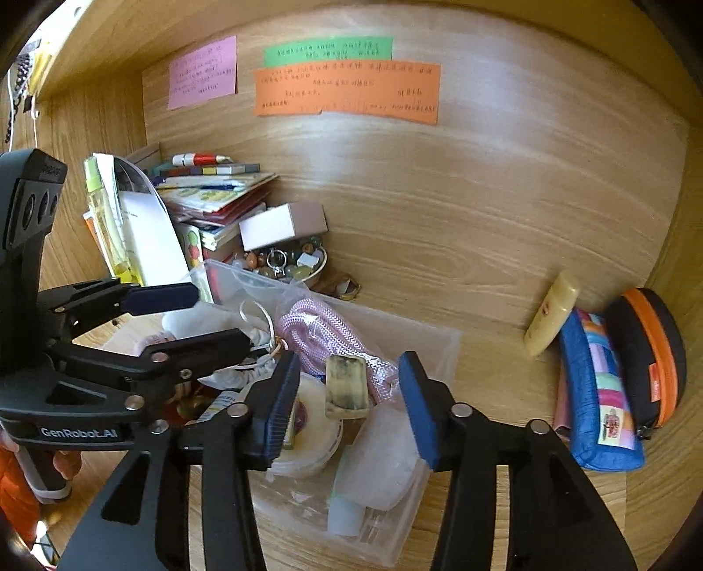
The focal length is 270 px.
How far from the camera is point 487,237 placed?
0.261m

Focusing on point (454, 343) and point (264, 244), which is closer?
point (454, 343)

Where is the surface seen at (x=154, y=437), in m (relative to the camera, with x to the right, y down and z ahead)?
(-0.057, 0.043, 0.057)

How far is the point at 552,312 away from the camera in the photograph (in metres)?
0.226

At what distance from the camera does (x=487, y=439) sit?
61mm

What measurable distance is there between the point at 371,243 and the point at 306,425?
0.227 metres

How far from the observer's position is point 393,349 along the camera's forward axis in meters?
0.220

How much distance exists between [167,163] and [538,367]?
579 mm

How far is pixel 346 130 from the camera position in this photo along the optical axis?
250 millimetres

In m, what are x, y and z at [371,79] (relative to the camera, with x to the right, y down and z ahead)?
(0.024, -0.209, 0.207)

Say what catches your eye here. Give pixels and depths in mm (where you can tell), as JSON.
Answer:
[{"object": "pink rope", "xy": [325, 329]}, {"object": "clear plastic bin", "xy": [439, 347]}, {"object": "yellowish block", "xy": [347, 384], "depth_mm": 150}, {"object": "round tape tin", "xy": [316, 421], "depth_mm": 145}, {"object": "yellow tube", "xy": [551, 318], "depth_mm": 227}]

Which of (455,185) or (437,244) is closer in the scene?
(455,185)

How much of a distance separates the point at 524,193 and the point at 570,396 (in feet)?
0.674

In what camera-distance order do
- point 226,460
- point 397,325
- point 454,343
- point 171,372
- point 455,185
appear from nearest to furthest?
1. point 226,460
2. point 171,372
3. point 454,343
4. point 397,325
5. point 455,185

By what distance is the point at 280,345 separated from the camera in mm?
208

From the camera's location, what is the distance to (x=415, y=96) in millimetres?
205

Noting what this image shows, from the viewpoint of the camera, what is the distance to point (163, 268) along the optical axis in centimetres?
29.2

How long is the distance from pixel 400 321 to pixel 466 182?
0.521 feet
